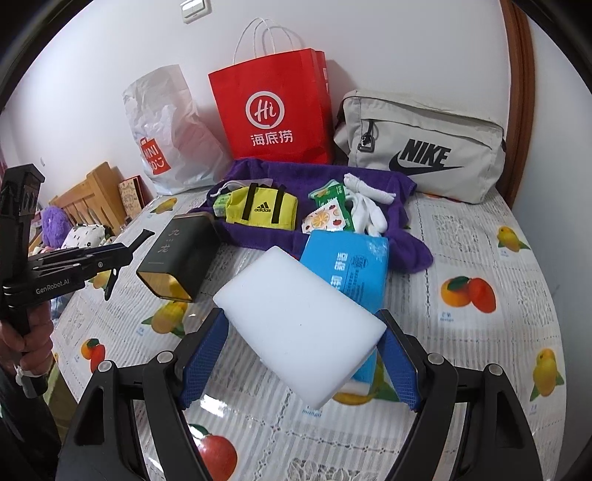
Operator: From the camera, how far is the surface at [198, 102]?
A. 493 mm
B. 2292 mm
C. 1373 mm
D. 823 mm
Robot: A. 493 mm
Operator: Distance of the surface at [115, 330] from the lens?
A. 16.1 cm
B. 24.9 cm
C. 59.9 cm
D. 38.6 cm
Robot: B. 24.9 cm
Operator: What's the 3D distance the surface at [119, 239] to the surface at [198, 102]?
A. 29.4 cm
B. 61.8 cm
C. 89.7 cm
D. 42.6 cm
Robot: D. 42.6 cm
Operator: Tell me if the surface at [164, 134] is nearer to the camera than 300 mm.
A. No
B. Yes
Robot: A. No
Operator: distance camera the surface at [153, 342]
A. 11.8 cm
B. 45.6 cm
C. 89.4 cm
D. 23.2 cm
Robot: D. 23.2 cm
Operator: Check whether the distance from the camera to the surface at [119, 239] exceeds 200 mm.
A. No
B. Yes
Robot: B. Yes
